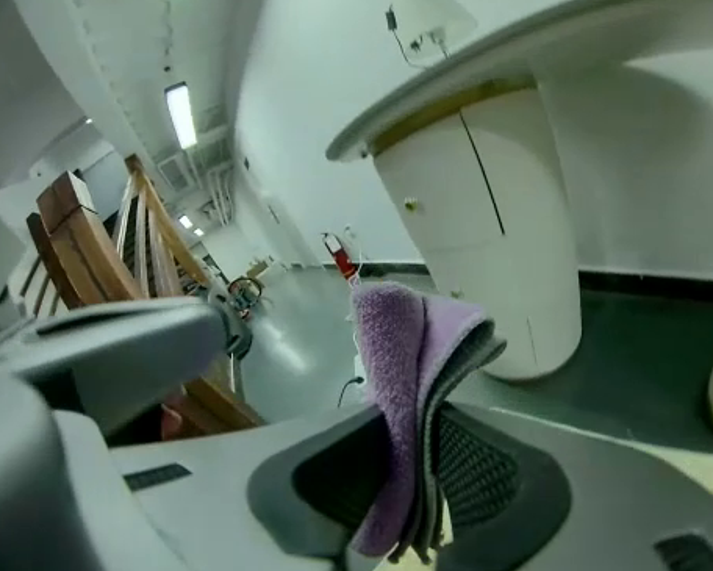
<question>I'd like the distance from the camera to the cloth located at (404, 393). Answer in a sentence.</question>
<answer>The cloth located at (404, 393) lies at roughly 8.8 cm from the camera.</answer>
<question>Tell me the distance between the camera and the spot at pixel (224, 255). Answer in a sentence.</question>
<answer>The range from the camera to the spot at pixel (224, 255) is 620.4 cm.</answer>
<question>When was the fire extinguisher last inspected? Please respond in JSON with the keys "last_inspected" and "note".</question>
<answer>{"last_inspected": null, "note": "The date of the last inspection cannot be determined from the photo."}</answer>
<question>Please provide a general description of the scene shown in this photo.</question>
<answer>The photo shows a tilted, wide-angle view of an indoor space with pale walls, a smooth greenish floor and bright ceiling lights. In the foreground, a gripper holds a folded purple and grey cloth, with a white cabinet beyond it on the right. Wooden structures stand on the left, and a red fire extinguisher is visible near the wall in the background.</answer>
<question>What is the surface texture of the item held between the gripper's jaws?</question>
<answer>It has a soft, fuzzy texture.</answer>
